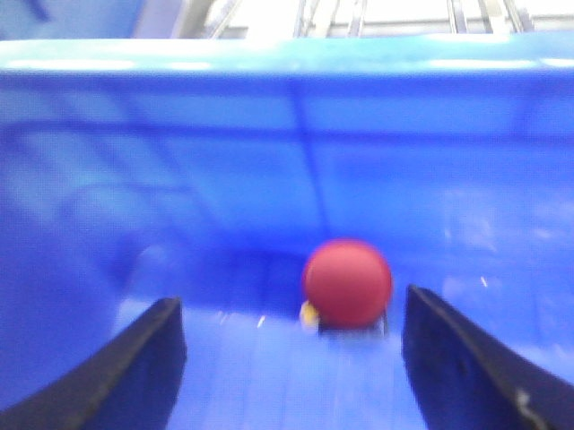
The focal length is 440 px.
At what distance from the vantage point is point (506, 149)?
14.9 centimetres

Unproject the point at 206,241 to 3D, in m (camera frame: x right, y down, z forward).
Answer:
(-0.050, 0.021, 0.265)

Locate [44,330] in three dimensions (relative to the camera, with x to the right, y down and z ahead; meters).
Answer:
(-0.119, 0.060, 0.214)

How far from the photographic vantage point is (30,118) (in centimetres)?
17.6

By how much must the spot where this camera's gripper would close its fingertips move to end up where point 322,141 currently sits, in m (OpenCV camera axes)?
(0.011, -0.055, 0.043)

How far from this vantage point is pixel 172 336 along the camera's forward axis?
0.347 feet

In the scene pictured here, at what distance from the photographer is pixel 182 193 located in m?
0.215

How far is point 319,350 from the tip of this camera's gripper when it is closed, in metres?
0.133

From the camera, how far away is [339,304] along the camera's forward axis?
0.181m

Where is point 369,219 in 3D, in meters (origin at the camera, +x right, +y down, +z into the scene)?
(0.038, 0.007, 0.210)

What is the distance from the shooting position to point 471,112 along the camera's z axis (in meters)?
0.136

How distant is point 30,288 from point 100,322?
0.197 ft

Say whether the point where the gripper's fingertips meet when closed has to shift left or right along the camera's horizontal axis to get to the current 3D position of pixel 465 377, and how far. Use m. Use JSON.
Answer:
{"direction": "right", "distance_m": 0.032}

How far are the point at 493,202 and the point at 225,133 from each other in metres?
0.111

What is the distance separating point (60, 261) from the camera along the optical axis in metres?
0.223

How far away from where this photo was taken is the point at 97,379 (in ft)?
0.253

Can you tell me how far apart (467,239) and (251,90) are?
0.435 ft

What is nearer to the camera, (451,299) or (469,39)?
(469,39)

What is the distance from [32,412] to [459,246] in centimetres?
19.8

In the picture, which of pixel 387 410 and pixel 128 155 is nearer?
pixel 128 155

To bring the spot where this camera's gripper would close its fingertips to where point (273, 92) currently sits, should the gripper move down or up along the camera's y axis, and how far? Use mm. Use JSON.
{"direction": "up", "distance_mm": 68}

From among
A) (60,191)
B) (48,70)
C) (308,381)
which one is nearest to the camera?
(48,70)

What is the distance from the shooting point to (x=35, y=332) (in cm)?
20.9

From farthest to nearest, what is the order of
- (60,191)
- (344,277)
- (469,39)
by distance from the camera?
(60,191) > (344,277) > (469,39)

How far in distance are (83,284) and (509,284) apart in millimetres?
230

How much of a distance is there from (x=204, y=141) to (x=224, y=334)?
0.129 m

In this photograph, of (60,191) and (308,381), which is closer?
(60,191)
